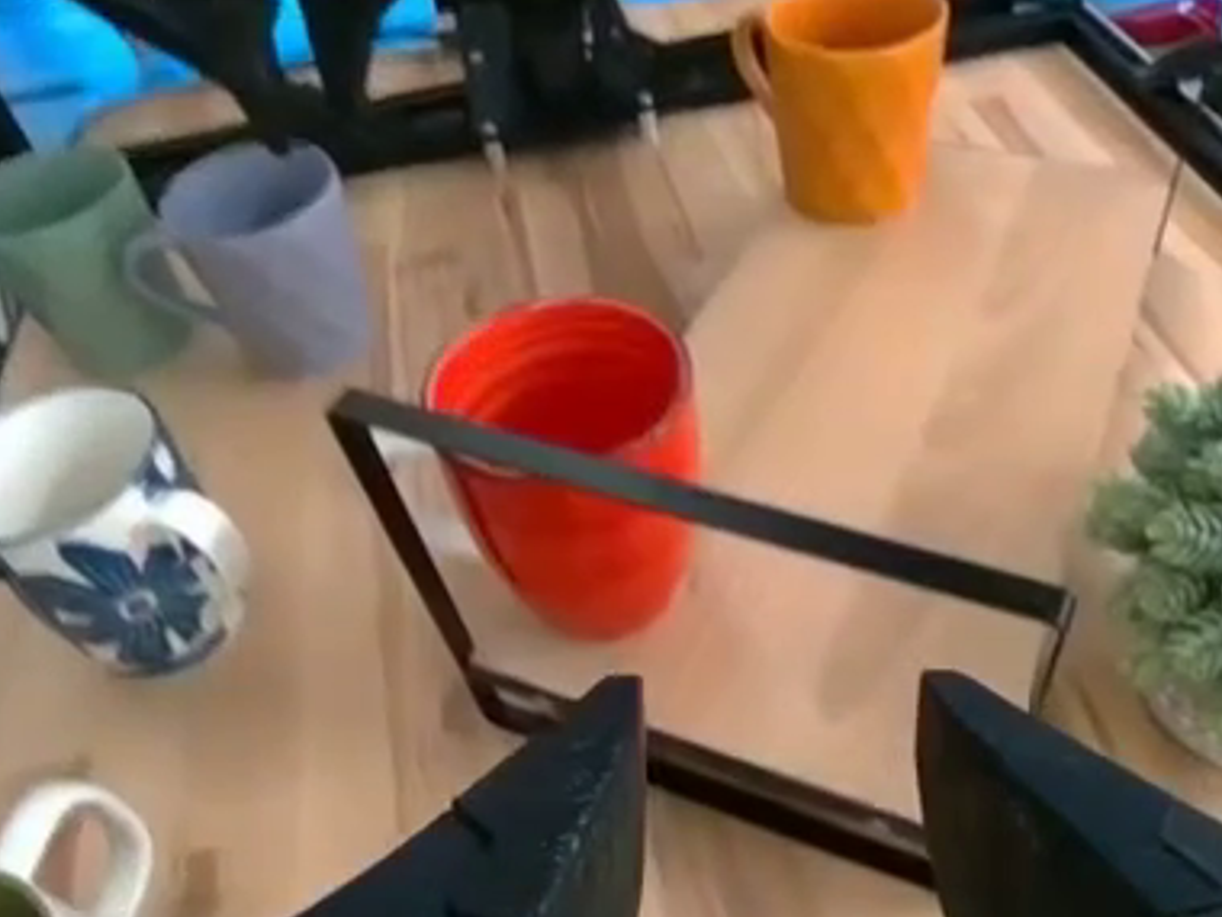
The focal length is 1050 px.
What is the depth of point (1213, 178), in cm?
61.7
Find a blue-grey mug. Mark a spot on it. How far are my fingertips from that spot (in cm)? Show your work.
Where the fingertips would meet: pixel (790, 715), depth ≈ 10.9 cm
Blue-grey mug: pixel (72, 506), depth ≈ 40.3 cm
Forward = object depth - fingertip depth = 40.3 - 10.9 = 29.4 cm
Right of the fingertips ≈ -25.1 cm
Down from the fingertips ≈ -3.1 cm
Total distance = sqrt(forward^2 + right^2 + down^2) = sqrt(29.4^2 + (-25.1)^2 + (-3.1)^2) = 38.8 cm
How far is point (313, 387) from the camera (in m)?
0.572
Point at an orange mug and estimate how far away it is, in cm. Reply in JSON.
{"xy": [837, 65], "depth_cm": 47.7}
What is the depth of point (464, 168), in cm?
70.5
